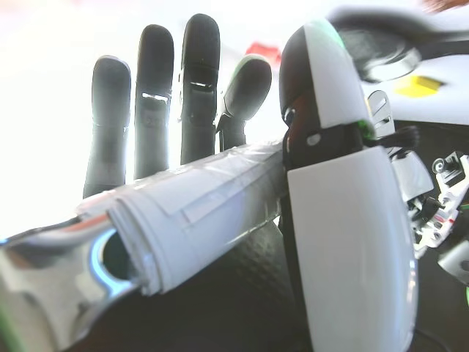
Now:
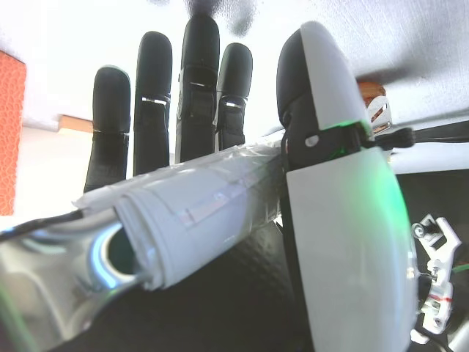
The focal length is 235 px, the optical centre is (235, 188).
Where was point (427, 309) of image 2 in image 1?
[428, 229]
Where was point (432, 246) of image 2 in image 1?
[447, 183]
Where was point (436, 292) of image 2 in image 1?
[441, 216]
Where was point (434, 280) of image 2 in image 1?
[442, 208]
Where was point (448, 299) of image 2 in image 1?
[451, 220]
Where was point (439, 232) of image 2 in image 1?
[459, 169]
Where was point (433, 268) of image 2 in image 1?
[443, 198]
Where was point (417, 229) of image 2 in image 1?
[437, 165]
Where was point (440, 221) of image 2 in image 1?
[463, 159]
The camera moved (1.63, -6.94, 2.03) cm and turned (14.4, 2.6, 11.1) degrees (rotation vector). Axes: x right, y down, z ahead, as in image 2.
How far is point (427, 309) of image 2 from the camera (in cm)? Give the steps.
In image 1: (428, 229)
Lens distortion: too large to triangulate
Depth by eye: about 27.1 cm
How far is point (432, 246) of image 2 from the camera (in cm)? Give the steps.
In image 1: (447, 183)
Lens distortion: too large to triangulate
Depth by eye: about 32.9 cm
